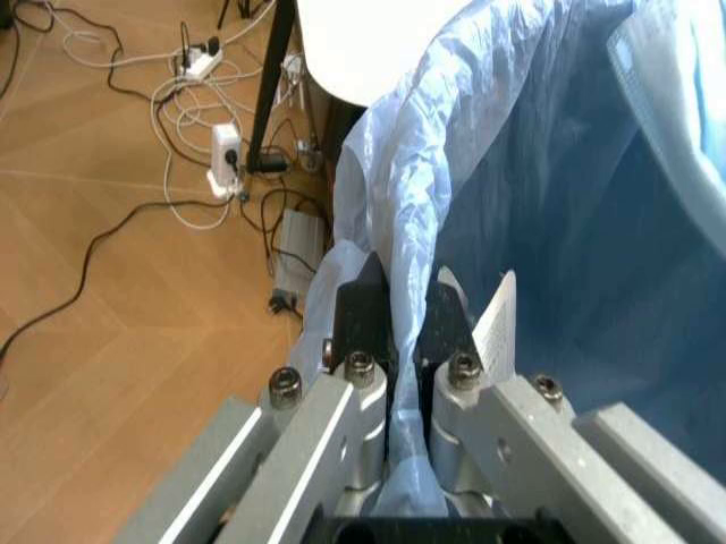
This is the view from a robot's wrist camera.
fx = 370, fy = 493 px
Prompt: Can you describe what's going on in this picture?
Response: A metal gripper is holding the bunched edge of a thin, translucent bluish plastic bag. To the left is a brown wood-look floor with tangled black and white cables and power adapters, and part of a white surface is visible at the top.

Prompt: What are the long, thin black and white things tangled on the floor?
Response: They are electrical cables.

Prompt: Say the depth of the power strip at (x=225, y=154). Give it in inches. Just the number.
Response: 42.7

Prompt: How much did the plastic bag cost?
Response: Can't tell from the photo.

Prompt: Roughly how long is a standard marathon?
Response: About 42.2 kilometres.

